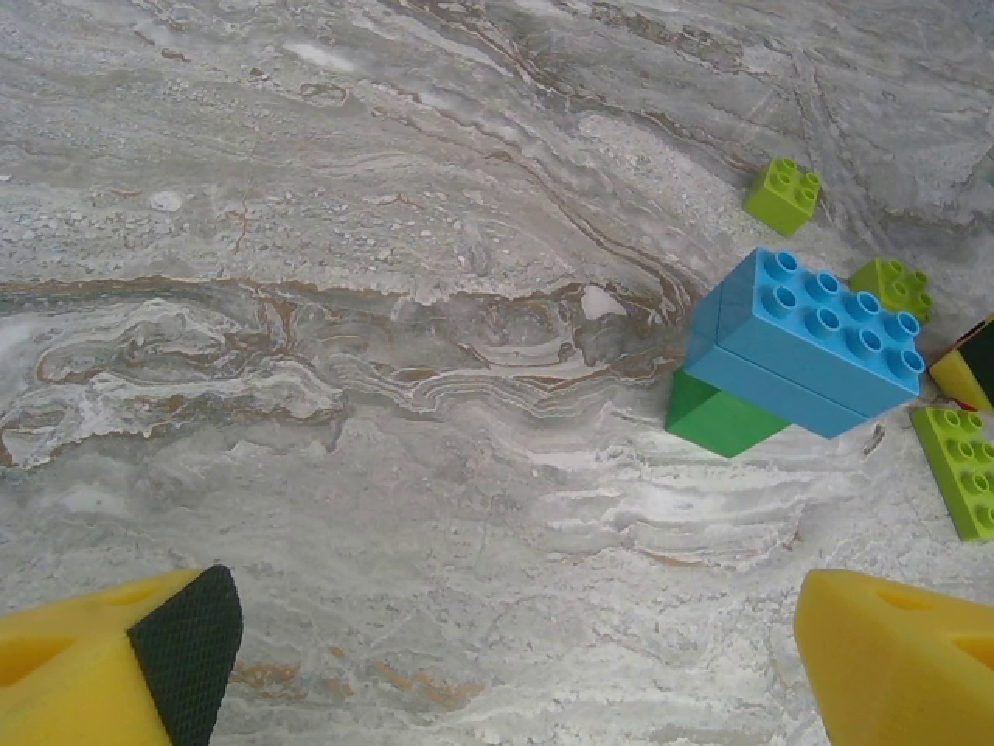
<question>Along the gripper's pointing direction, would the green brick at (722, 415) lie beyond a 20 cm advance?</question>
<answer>no</answer>
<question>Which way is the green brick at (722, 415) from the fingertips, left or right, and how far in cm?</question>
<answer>right: 8.1</answer>
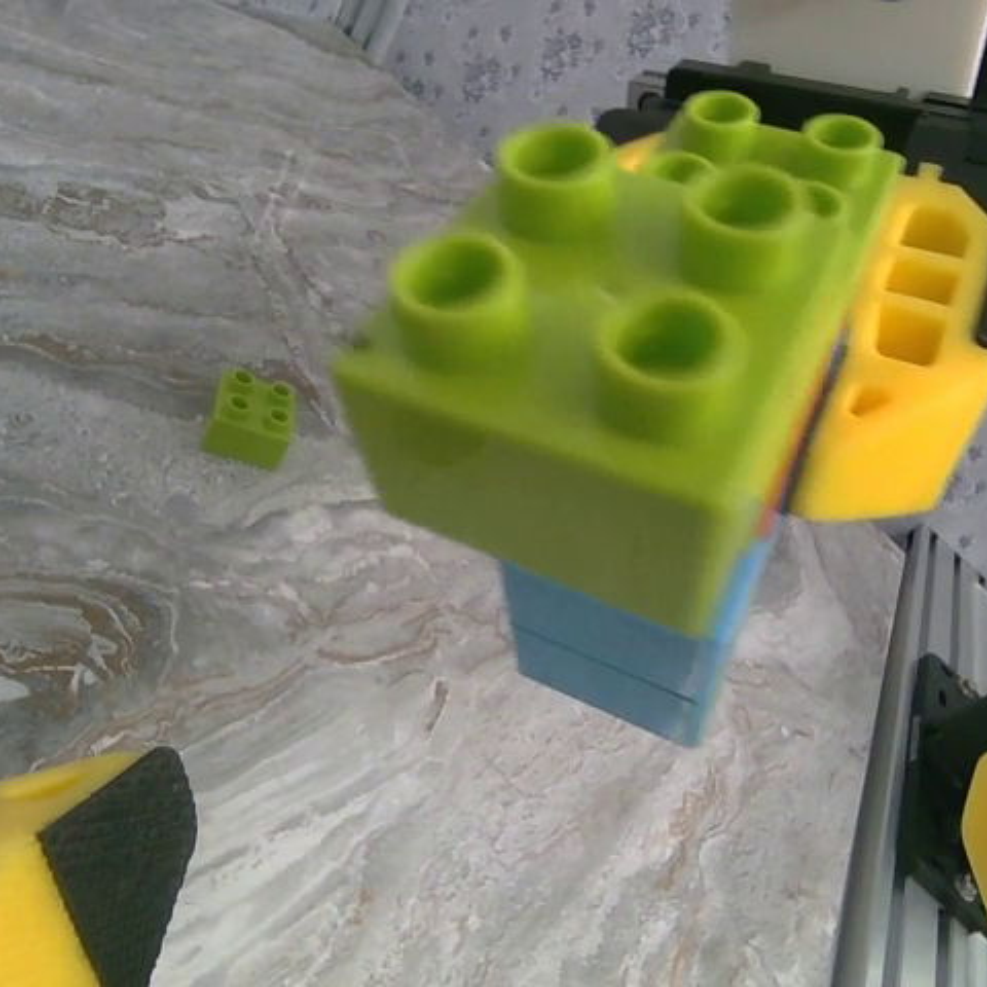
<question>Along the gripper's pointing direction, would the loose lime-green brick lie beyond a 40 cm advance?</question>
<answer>no</answer>
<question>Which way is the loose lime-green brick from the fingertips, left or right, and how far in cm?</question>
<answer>left: 13.0</answer>
